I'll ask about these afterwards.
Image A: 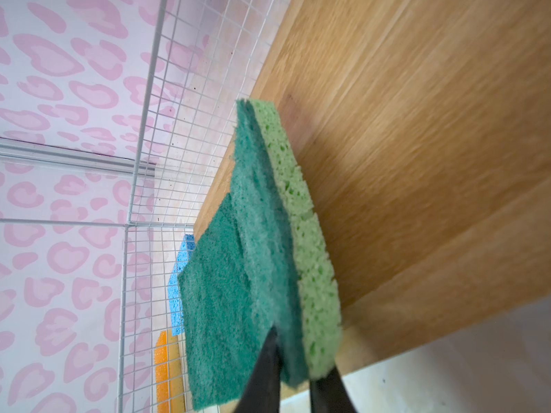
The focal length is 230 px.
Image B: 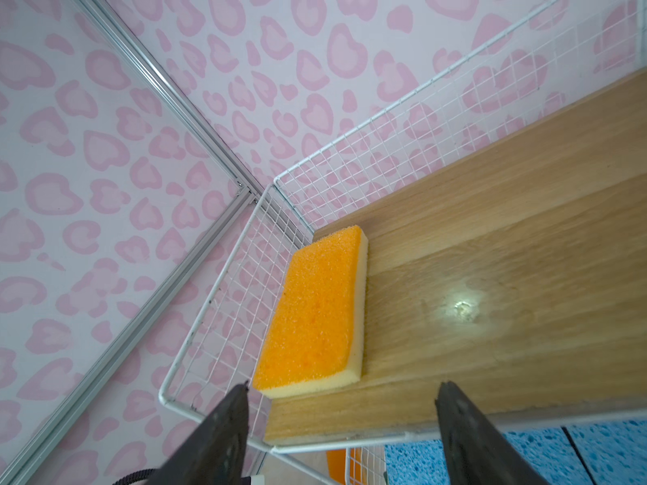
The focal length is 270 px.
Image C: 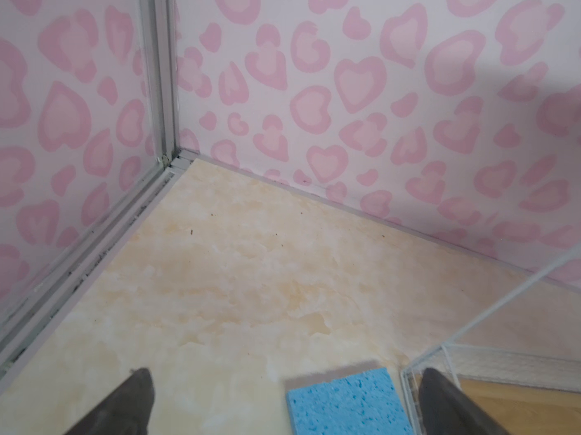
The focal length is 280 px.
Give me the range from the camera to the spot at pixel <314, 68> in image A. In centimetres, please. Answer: 12.9 cm
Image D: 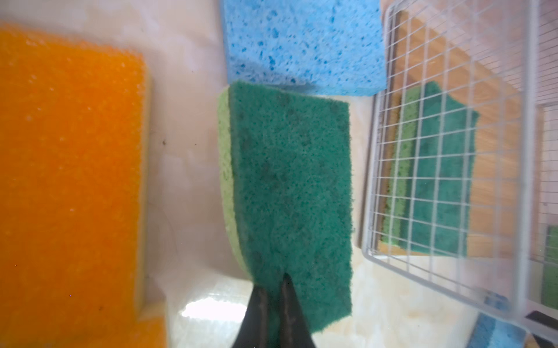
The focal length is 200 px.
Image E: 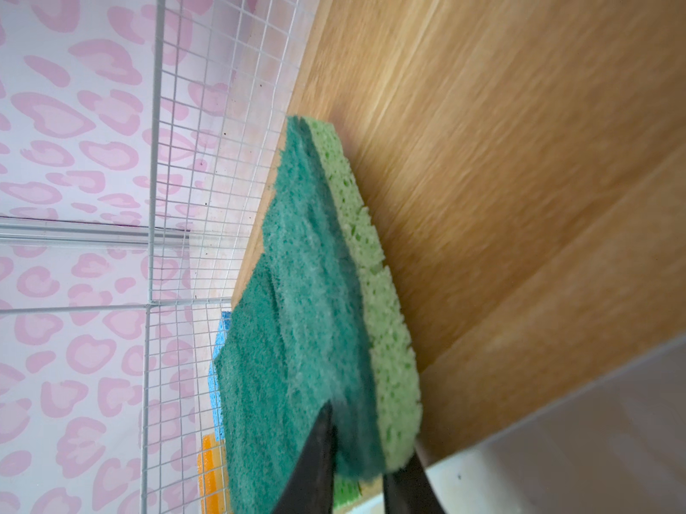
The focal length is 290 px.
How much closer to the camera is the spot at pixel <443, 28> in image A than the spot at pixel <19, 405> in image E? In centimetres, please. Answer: 44.3 cm
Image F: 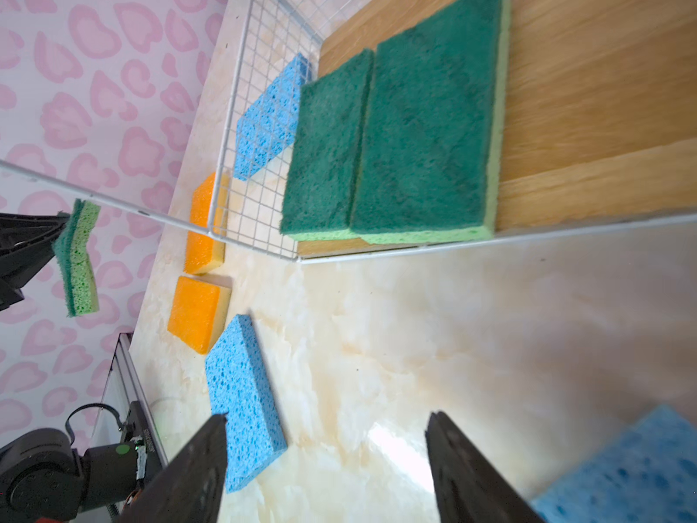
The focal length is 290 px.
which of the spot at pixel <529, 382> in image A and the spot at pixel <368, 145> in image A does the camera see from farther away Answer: the spot at pixel <368, 145> in image A
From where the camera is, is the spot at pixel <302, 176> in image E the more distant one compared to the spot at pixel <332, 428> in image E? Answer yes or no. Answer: yes
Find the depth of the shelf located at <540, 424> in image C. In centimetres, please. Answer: 31.0 cm
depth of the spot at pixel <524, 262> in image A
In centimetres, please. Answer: 5.5 cm
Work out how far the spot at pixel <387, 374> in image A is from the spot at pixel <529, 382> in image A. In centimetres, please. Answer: 4.8 cm
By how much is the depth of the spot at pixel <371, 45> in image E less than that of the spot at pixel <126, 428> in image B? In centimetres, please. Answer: 43.6 cm
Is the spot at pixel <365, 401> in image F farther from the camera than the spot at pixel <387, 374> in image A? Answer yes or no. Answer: yes
